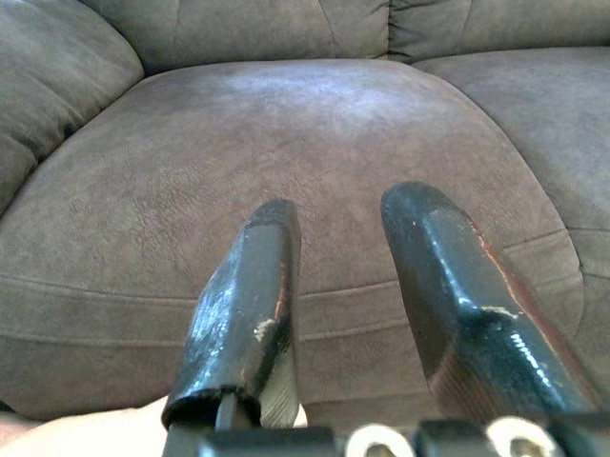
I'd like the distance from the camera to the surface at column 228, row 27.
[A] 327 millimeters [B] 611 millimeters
[B]
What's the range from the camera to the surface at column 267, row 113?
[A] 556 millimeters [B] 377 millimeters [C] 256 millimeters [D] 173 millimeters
[B]
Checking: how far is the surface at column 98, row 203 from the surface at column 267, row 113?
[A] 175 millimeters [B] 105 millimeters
[A]
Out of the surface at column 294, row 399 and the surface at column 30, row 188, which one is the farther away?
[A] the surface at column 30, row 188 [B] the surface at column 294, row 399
[A]
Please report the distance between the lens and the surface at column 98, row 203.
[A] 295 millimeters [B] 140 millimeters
[A]
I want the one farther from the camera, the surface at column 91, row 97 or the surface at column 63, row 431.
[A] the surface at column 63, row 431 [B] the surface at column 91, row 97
[B]
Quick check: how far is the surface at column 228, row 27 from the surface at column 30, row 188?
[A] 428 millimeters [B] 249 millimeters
[A]
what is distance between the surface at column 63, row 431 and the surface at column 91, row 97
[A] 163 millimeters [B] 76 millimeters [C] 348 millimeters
[C]
